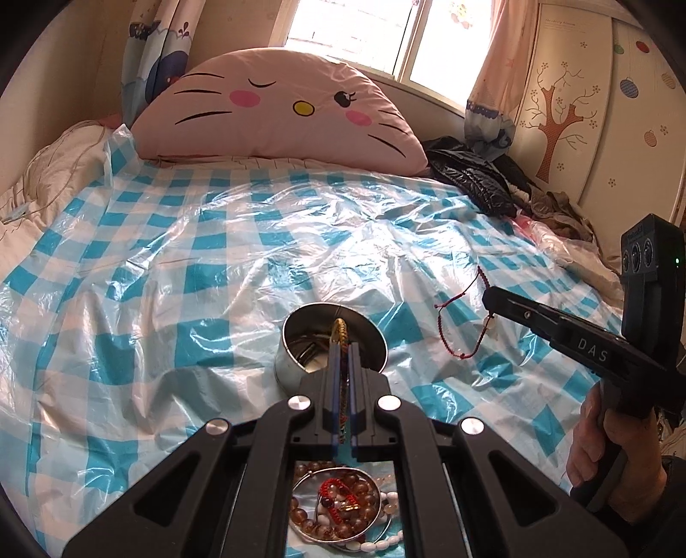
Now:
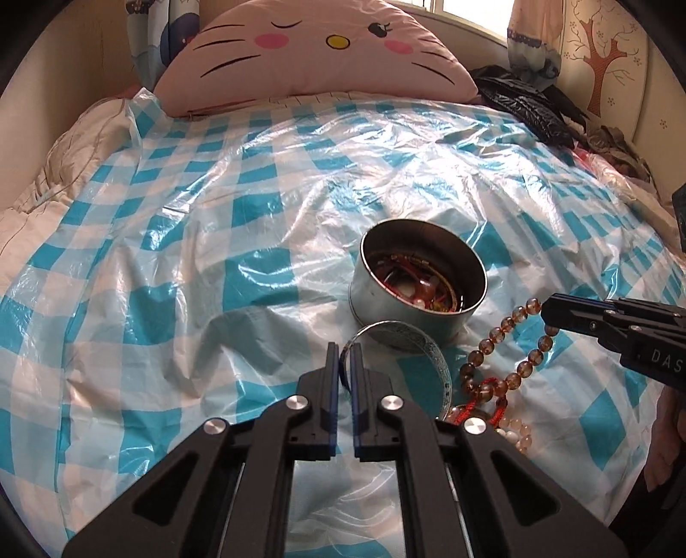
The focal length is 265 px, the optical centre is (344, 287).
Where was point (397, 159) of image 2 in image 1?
[334, 237]
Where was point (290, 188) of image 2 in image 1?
[235, 263]
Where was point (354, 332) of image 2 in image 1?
[276, 394]
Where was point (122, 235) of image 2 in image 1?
[89, 279]
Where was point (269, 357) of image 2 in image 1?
[209, 407]
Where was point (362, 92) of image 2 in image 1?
[317, 161]
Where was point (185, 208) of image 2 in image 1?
[145, 265]
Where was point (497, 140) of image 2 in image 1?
[436, 215]
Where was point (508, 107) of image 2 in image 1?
[454, 179]
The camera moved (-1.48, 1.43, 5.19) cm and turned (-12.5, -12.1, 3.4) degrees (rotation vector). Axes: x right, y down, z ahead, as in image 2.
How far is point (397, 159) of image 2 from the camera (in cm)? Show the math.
In image 1: (334, 237)
Lens distortion: too large to triangulate
Depth ≈ 37.4 cm
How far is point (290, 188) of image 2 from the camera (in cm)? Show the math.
In image 1: (235, 263)
Lens distortion: too large to triangulate
Depth ≈ 28.8 cm
